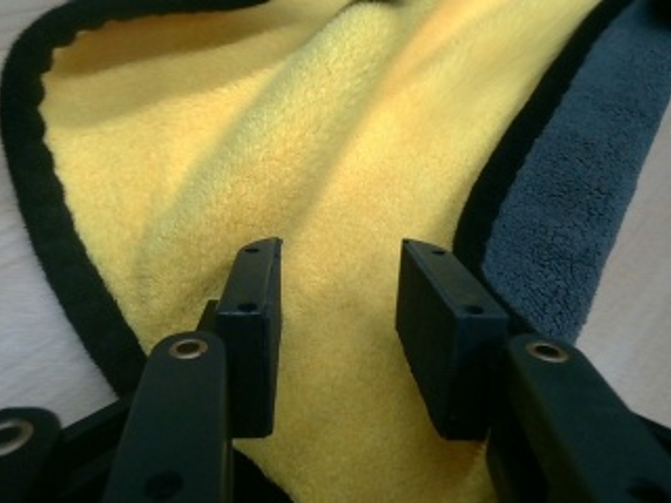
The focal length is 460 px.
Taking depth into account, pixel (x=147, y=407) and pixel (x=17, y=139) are 80 millimetres apart.
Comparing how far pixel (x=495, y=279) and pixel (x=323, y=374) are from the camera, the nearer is pixel (x=323, y=374).
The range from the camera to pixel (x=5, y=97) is 101 millimetres.
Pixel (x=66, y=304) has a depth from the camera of 88 millimetres.
